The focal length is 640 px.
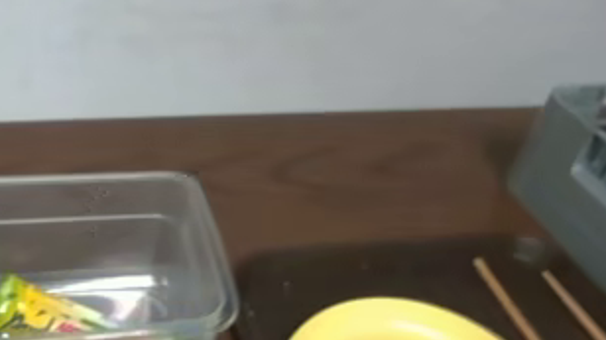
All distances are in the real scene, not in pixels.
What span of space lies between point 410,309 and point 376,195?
16.2cm

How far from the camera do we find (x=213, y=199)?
1.816 feet

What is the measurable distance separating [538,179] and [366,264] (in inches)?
8.12

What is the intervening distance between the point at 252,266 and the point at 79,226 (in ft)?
0.471

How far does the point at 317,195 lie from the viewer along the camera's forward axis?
590 mm

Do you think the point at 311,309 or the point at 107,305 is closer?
the point at 107,305

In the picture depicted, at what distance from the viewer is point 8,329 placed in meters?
0.382

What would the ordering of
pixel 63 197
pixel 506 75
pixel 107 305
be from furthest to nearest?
pixel 506 75 → pixel 107 305 → pixel 63 197

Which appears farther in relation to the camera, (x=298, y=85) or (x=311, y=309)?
(x=298, y=85)

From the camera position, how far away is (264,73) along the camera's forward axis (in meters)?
0.653

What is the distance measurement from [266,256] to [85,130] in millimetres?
230

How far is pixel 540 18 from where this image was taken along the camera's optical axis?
2.427 ft

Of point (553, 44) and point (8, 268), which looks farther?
point (553, 44)

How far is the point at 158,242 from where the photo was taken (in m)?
0.429

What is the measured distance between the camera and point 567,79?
0.809 m

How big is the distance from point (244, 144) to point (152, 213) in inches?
8.96

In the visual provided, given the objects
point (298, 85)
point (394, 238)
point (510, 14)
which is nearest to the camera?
point (394, 238)

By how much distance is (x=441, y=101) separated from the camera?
0.758m

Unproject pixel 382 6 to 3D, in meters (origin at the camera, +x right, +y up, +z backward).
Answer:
(0.074, 0.159, -0.659)

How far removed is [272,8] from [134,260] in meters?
0.295

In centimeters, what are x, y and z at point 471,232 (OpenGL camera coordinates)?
(14.6, -5.7, -59.3)

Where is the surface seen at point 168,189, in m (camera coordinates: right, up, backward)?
(-0.087, -0.013, -0.402)

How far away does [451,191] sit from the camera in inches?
25.18
